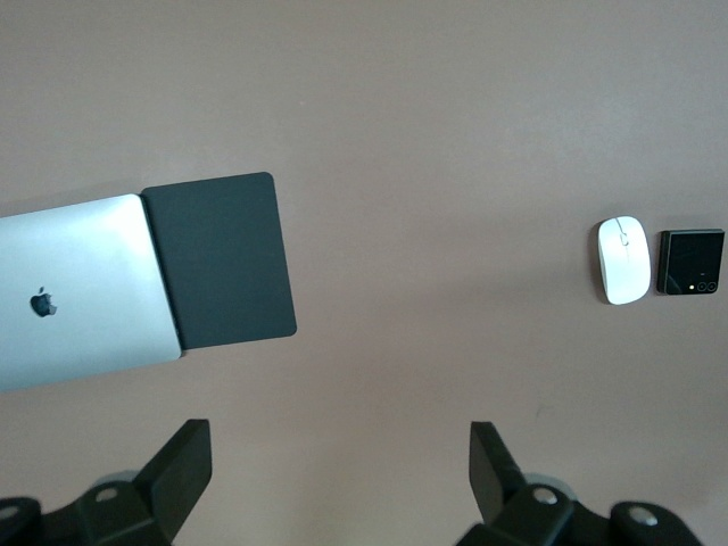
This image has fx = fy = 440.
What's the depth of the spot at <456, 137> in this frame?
21.1 in
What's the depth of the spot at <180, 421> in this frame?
23.1 in
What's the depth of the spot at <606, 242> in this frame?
21.6 in
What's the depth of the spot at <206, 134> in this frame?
20.6 in
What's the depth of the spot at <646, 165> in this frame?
21.8 in
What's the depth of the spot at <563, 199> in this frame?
21.9 in
